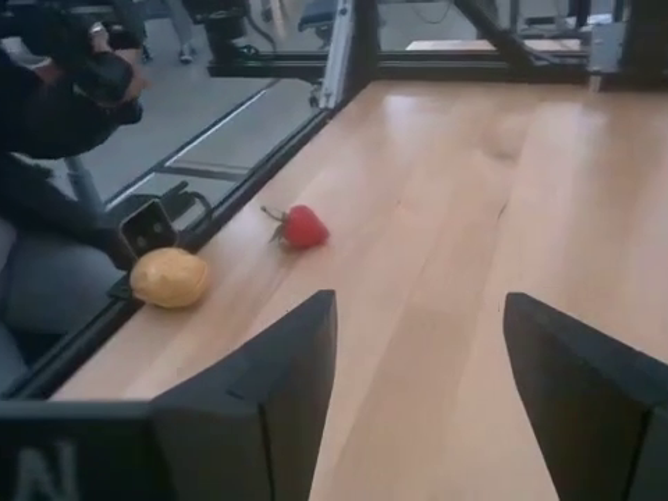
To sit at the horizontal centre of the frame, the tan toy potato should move right.
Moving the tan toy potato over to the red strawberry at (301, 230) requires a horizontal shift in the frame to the right.
